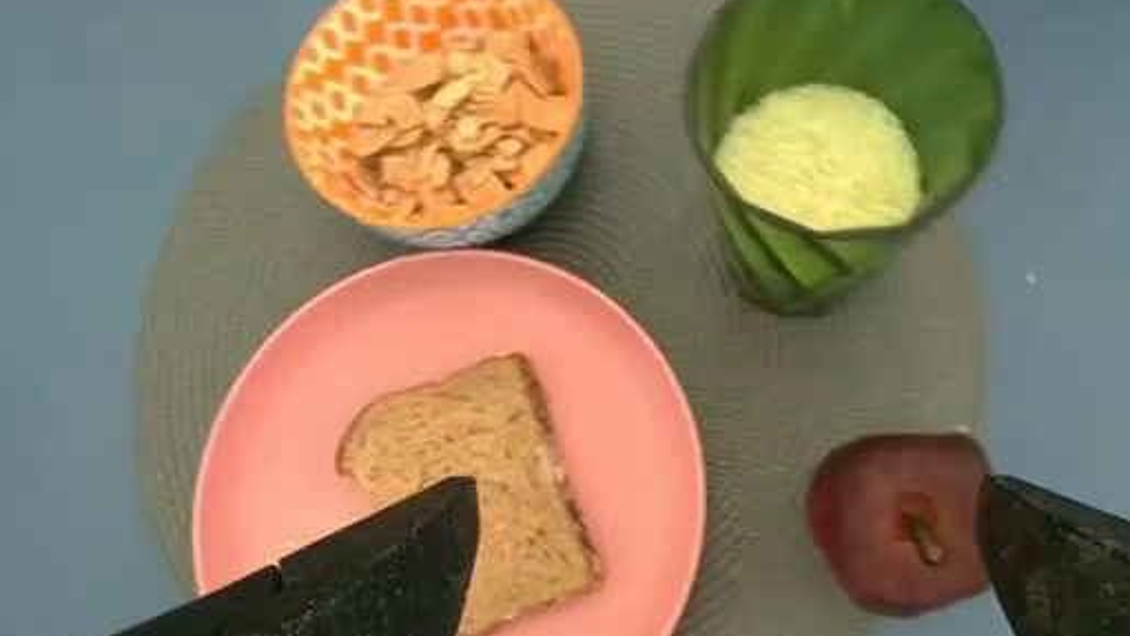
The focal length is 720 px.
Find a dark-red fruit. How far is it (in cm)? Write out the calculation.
Pixel: (898, 521)
Edges: (898, 435), (898, 614)
Size in pixels = 614 - 435 = 179 px
Physical size ~ 5.5 cm
Depth = focal length * physical size / size in pixels = 720 * 5.5 / 179 = 22.1 cm
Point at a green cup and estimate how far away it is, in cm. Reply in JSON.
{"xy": [843, 134], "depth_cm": 24.9}
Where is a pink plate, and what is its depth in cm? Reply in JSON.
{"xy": [278, 455], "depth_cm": 28.8}
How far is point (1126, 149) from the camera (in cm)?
31.0
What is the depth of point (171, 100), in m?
0.350
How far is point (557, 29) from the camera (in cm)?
28.4
